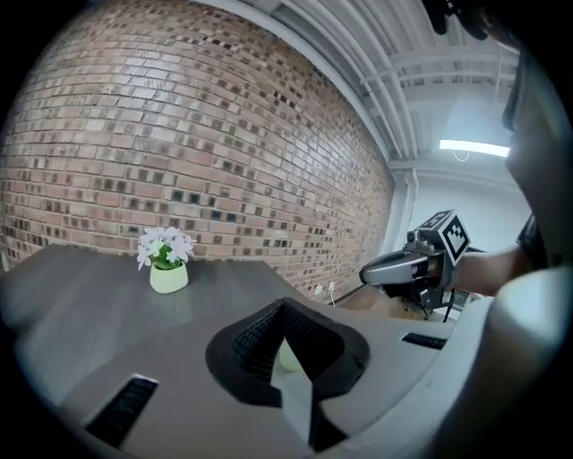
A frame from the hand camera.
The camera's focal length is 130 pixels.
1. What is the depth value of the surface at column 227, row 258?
It's about 69.2 cm away.
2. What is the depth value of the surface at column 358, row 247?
It's about 175.1 cm away.
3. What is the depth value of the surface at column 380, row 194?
It's about 195.7 cm away.
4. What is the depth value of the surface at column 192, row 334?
It's about 23.0 cm away.
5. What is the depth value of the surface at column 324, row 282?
It's about 137.8 cm away.
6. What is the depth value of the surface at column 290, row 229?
It's about 91.2 cm away.
